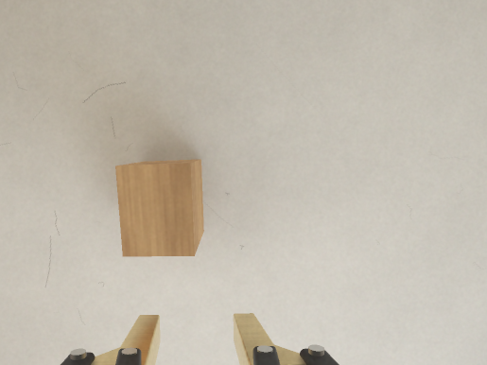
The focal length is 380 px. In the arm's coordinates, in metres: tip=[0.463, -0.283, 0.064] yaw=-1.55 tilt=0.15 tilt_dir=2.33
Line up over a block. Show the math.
Block: at (161, 207)
Where the gripper would land: (208, 273)
Gap right in the picture ≈ -0.016 m
Gap up in the picture ≈ 0.046 m
Picture right, in the arm's axes = (cos(yaw), sin(yaw)) = (cos(-1.55), sin(-1.55)) = (0.021, -1.000)
Picture up, in the arm's axes = (-sin(yaw), cos(yaw)) = (1.000, 0.021)
Move = gap right × picture right + gap up × picture up = -0.016 × (0.021, -1.000) + 0.046 × (1.000, 0.021) = (0.046, 0.017) m
Target = tip + move = (0.463, -0.283) + (0.046, 0.017) = (0.509, -0.266) m
Length of the move = √(0.046² + 0.017²) = 0.049 m
Lined up before the move (within 0.02 m)? 0.049 ≥ 0.02, so no
